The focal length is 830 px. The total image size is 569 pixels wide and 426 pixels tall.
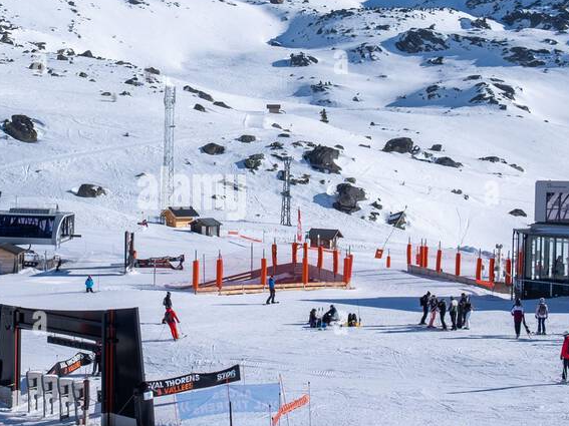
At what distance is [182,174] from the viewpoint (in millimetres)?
63084

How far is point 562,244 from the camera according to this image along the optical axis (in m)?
35.4

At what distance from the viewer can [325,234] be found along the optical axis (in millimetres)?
51777

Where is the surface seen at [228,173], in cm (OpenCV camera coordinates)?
(-451, -308, 6561)

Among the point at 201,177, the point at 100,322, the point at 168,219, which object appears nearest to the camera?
the point at 100,322

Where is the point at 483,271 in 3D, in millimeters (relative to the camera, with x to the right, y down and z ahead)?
(10722, 3211, 46767)

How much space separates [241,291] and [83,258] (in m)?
11.4

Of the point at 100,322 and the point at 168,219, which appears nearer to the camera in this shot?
the point at 100,322

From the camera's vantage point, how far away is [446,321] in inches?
1103

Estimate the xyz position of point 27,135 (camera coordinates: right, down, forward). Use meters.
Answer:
(-20.93, -6.32, 66.00)

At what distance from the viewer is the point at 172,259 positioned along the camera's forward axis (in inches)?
1608

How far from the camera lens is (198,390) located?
15854 mm

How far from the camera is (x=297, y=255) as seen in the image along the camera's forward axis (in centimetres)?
4610

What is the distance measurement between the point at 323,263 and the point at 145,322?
18.7m

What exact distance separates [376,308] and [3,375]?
16.5 m

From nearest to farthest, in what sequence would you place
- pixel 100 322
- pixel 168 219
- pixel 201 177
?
pixel 100 322
pixel 168 219
pixel 201 177

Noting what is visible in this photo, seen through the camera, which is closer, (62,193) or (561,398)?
(561,398)

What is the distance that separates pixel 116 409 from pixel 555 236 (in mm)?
23821

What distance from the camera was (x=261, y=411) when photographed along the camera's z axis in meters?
16.9

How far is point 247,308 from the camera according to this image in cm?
3109

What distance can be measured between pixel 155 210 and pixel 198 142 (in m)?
15.7

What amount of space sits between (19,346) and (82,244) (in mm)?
27674

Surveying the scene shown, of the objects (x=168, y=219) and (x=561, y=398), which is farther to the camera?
(x=168, y=219)
